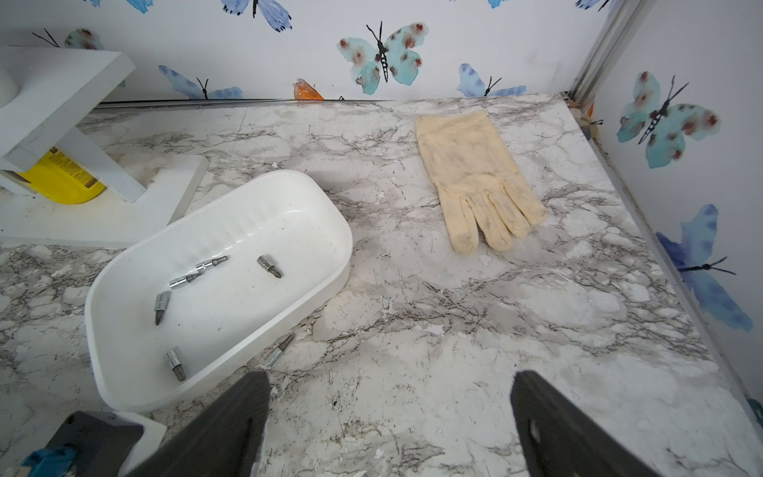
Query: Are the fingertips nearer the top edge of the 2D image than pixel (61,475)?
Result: yes
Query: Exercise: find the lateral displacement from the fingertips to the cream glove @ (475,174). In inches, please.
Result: 5.1 in right
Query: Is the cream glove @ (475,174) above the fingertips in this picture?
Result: yes
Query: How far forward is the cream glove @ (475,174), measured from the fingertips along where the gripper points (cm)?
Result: 32.4 cm
